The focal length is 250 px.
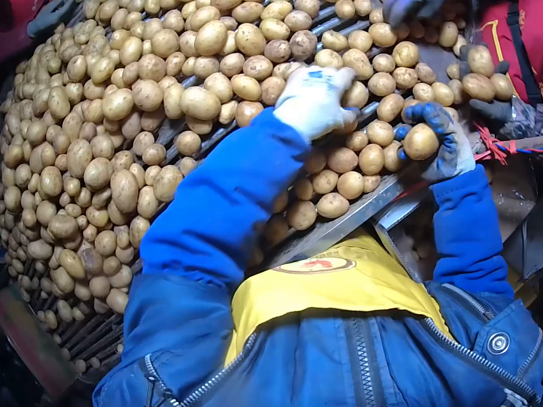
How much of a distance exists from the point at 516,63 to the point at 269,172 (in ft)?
1.765

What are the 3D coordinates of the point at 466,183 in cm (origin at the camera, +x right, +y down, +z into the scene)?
(24.9, -2.5, 25.2)

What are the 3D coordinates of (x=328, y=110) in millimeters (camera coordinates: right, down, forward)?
(69, -116, 293)

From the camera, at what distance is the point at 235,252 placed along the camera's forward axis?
0.263 metres

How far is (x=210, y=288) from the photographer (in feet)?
0.800

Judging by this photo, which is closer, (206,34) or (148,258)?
(148,258)

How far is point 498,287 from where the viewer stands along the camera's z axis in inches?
8.68

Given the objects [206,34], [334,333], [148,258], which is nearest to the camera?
[334,333]

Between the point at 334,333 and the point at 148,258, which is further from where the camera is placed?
the point at 148,258

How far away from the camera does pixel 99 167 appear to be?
0.359 meters

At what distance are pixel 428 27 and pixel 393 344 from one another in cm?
57.3

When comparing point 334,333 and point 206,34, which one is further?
point 206,34

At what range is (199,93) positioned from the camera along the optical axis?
35.4 centimetres

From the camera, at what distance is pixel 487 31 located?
0.940 feet

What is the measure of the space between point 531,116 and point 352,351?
19.64 inches

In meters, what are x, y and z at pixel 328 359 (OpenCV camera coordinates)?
(0.032, 0.096, 0.130)

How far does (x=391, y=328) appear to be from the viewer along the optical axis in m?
0.139

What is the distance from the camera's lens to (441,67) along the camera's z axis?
38.8cm

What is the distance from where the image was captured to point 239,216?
0.840 ft

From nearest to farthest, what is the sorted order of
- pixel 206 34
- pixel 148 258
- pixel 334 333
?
pixel 334 333 < pixel 148 258 < pixel 206 34

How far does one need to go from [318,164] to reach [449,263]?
0.259 m

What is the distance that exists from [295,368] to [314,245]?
29.0cm

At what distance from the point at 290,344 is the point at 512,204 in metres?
0.706
